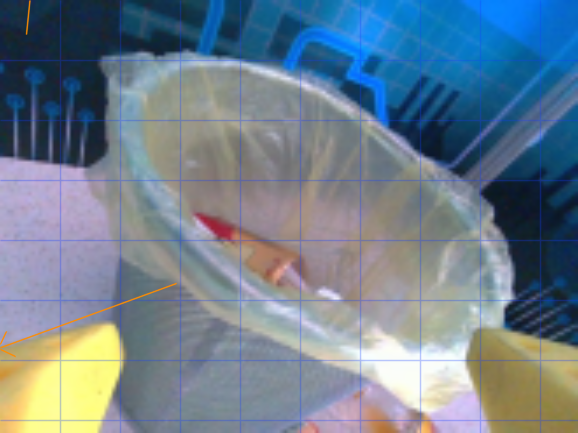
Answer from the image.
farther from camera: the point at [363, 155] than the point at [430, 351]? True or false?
True
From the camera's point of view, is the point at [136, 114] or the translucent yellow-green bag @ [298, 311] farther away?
It's the point at [136, 114].
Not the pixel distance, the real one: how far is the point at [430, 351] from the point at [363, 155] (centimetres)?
I'd say 22.5 cm.
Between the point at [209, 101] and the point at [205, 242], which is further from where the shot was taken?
The point at [209, 101] is further away.
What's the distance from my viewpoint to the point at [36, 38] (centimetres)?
Close to 37.4 cm.
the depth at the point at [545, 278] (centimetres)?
Looks like 69.0 cm.
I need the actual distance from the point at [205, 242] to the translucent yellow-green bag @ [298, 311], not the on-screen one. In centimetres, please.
Somewhere around 4.5 cm.
